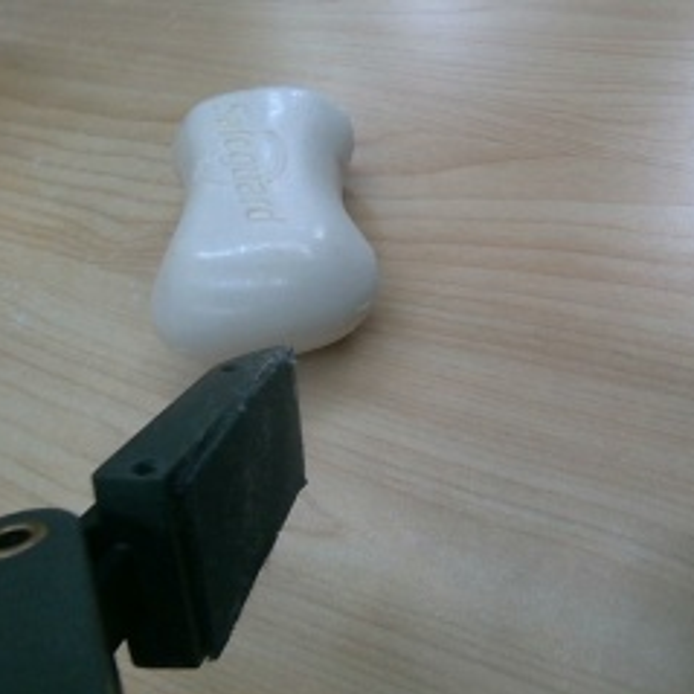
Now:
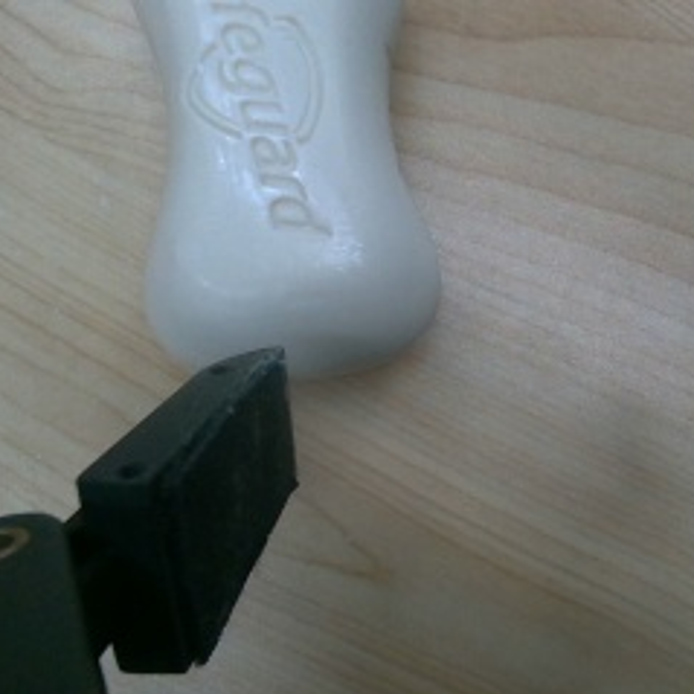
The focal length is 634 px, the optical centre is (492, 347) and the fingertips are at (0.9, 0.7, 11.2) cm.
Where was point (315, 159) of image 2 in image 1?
[279, 189]
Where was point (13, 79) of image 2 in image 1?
[87, 242]
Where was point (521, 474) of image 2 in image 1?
[469, 430]
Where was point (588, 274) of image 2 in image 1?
[509, 286]
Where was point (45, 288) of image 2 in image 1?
[79, 354]
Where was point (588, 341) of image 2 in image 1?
[516, 328]
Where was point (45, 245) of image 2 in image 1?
[86, 327]
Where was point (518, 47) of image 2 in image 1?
[440, 175]
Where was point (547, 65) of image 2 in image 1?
[462, 180]
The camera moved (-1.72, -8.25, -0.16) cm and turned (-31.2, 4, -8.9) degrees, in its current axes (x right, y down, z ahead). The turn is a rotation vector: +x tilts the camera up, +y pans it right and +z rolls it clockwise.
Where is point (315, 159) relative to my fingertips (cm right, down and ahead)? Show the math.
In image 1: (279, 189)
Lens distortion: small
With the camera's turn undone = (279, 189) rotated by (31.2, -4, 8.9) degrees = (203, -364)
Parallax in y = -364 - 159 = -523 px
Pixels from centre = -364 - 347 = -711 px
Depth = (focal length * move down - pixels from centre * move ahead) / parallax = (634 * (-8.25) - (-711) * (-0.16)) / (-523) = (-5230.5 - 113.76) / (-523) = -5344.26 / (-523) = 10.2 cm
Right of the camera = (x - centre x) * depth / focal length = (315 - 492) * 10.2 / 634 = -2.8 cm
Down from the camera = (y - centre y) * depth / focal length = (159 - 347) * 10.2 / 634 = -3.0 cm
From the fingertips = (right, down, depth) - fingertips = (-2.8, -3.0, 10.2) - (0.9, 0.7, 11.2) = (-3.7, -3.7, -1.0) cm
Between the fingers? no
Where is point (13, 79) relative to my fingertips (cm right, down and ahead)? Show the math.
In image 1: (87, 242)
Lens distortion: small
With the camera's turn undone = (87, 242) rotated by (31.2, -4, 8.9) degrees = (-76, -325)
Parallax in y = -325 - 79 = -404 px
Pixels from centre = -325 - 347 = -672 px
Depth = (focal length * move down - pixels from centre * move ahead) / parallax = (634 * (-8.25) - (-672) * (-0.16)) / (-404) = (-5230.5 - 107.52) / (-404) = -5338.02 / (-404) = 13.2 cm
Right of the camera = (x - centre x) * depth / focal length = (13 - 492) * 13.2 / 634 = -10.0 cm
Down from the camera = (y - centre y) * depth / focal length = (79 - 347) * 13.2 / 634 = -5.6 cm
From the fingertips = (right, down, depth) - fingertips = (-10.0, -5.6, 13.2) - (0.9, 0.7, 11.2) = (-10.9, -6.3, 2.0) cm
Between the fingers? no
